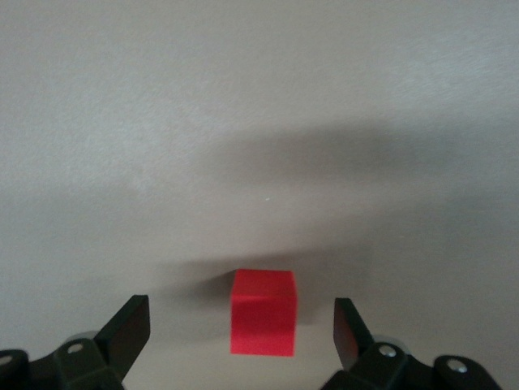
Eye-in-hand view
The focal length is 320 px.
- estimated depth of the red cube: 15.7 centimetres
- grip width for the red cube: 3.3 centimetres
